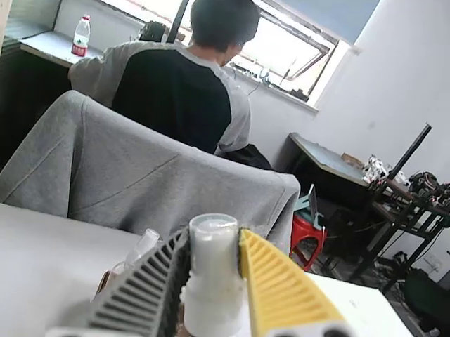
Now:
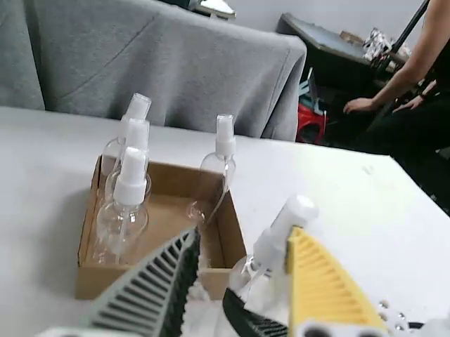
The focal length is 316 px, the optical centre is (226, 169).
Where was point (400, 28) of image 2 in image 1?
[397, 156]
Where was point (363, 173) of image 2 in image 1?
[350, 308]
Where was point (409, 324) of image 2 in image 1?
out of view
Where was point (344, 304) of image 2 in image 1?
on the gripper
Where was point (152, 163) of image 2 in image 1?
hidden
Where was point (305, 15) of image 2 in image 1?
[310, 136]
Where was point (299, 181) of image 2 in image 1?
hidden
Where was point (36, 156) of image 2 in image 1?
[51, 262]
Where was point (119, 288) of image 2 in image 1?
on the gripper
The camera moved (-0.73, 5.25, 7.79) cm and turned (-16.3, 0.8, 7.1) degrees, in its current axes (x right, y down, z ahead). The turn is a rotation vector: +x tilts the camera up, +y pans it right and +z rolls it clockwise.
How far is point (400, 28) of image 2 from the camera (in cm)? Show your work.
In image 1: (397, 156)
Lens distortion: small
With the camera's turn undone = (397, 156) rotated by (16.3, -0.8, -7.1) degrees = (393, 40)
Disparity in y = 40 - 28 = 12 px
Pixels from centre = 40 - 169 = -129 px
Depth = (focal length * move down - pixels from centre * move ahead) / disparity = (316 * 5.25 - (-129) * 7.79) / 12 = (1659 - (-1004.91)) / 12 = 2663.91 / 12 = 222.0 cm
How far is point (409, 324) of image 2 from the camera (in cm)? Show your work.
In image 1: out of view, so can't triangulate
Depth ≈ 38.9 cm
